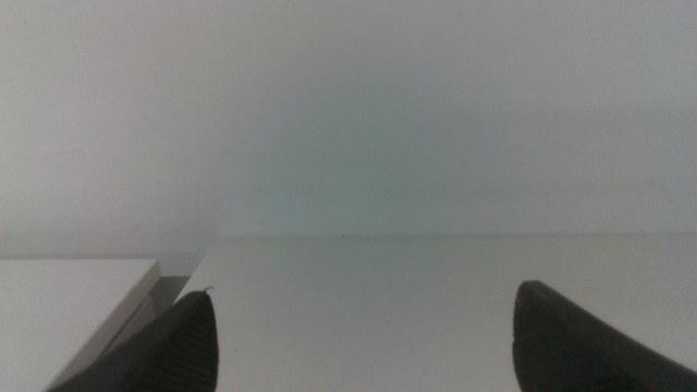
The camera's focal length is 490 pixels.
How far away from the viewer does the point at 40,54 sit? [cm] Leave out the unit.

59.6

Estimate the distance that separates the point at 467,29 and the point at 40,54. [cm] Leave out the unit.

50.8

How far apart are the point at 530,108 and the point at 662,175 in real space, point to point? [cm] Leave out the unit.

19.3

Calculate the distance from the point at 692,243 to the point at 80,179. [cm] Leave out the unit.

79.1

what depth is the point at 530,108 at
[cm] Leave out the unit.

59.6

